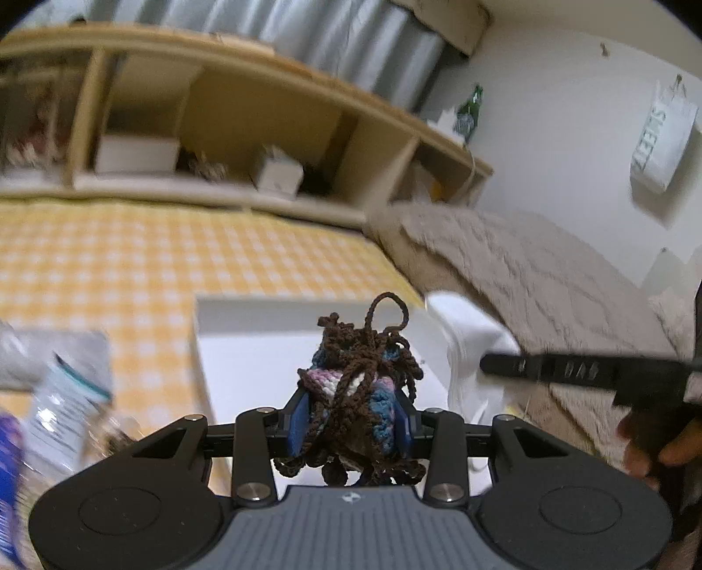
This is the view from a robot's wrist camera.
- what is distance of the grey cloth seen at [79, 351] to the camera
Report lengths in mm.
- About 212 millimetres from the camera.
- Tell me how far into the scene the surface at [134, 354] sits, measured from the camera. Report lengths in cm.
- It's roughly 26.2 centimetres from the lens.
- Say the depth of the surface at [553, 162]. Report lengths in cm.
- It's about 70.6 centimetres away.
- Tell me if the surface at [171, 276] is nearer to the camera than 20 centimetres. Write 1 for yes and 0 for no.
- 0
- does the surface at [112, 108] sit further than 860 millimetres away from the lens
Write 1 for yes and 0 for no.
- 0
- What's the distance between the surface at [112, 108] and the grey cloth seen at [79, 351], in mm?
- Looks like 557 millimetres.
